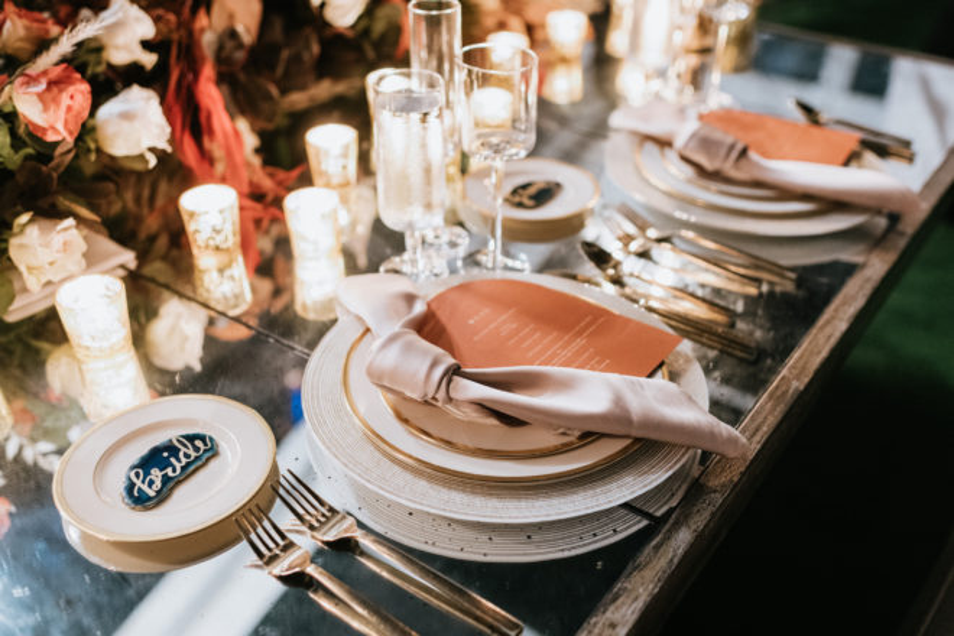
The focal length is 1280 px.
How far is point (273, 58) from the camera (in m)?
1.472
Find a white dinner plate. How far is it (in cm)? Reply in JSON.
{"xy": [464, 486], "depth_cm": 94.7}
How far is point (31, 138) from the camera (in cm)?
113.0
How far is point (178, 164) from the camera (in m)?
1.343
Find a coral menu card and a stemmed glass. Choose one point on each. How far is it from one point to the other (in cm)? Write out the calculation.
Coral menu card: at (539, 328), depth ≈ 109.8 cm
Stemmed glass: at (497, 123), depth ≈ 119.6 cm
Offset in the image plane ≈ 19.4 cm
Depth offset = 119.6 - 109.8 = 9.8 cm
Straight-line distance = √(offset in the image plane² + depth offset²) = √(19.4² + 9.8²) = 21.7 cm
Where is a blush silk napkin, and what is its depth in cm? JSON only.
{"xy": [519, 382], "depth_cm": 100.4}
